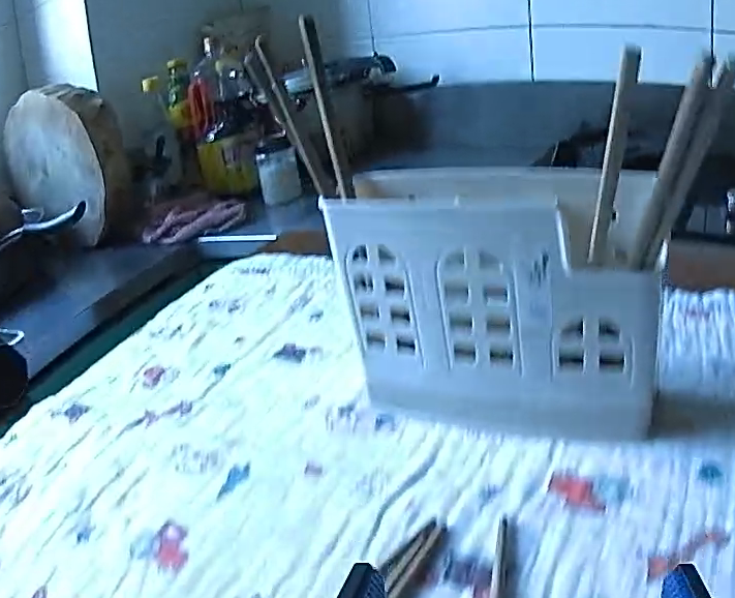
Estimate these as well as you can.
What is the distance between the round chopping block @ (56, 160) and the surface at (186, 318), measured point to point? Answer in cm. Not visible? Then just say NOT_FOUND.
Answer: About 54.7 cm.
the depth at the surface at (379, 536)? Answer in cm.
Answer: About 30.9 cm.
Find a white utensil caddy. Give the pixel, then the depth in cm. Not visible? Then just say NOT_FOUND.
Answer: (511, 326), 33.9 cm
